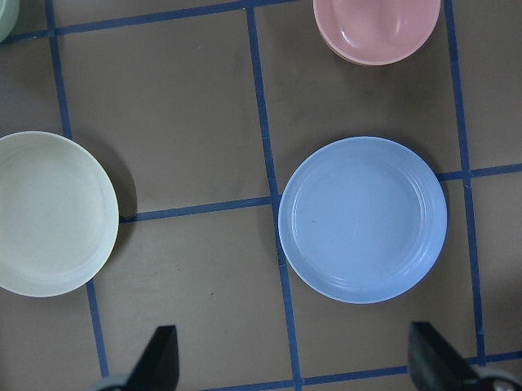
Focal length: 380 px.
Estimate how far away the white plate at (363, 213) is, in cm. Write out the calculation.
Actual span ≈ 20.0 cm
Opposite edges: (303, 279), (422, 160)
Apparent span = √((422 − 303)² + (279 − 160)²) = 168 px
Depth = focal length × actual span ÷ apparent span = 380 × 20.0 ÷ 168 = 45.2 cm
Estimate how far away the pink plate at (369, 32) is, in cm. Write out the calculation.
Actual span ≈ 11.9 cm
Opposite edges: (320, 32), (431, 32)
Apparent span = 431 − 320 = 111 px
Depth = focal length × actual span ÷ apparent span = 380 × 11.9 ÷ 111 = 40.7 cm
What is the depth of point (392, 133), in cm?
46.9
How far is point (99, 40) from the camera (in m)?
0.466
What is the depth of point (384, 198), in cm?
46.8
